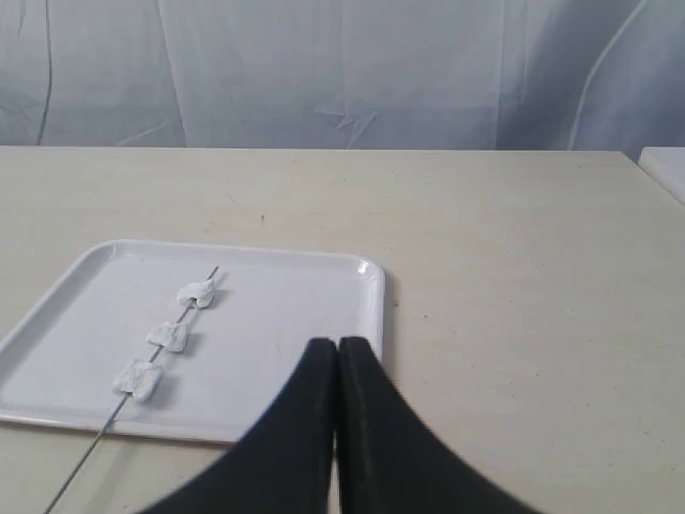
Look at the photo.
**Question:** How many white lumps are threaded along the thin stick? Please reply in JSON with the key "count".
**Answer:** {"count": 3}

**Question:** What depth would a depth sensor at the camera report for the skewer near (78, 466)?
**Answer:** 29.9 cm

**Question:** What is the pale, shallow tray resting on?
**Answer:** The tray is resting on a light wood-coloured tabletop.

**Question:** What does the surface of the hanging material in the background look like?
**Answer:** It looks creased and wrinkled, with some visible fold lines.

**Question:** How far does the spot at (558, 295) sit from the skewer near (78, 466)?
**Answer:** 36.5 cm

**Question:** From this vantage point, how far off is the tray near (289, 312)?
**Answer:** 41.2 cm

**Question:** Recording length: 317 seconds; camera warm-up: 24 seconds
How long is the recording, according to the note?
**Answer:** 317 seconds

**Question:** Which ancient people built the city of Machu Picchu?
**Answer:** Machu Picchu was built by the Inca.

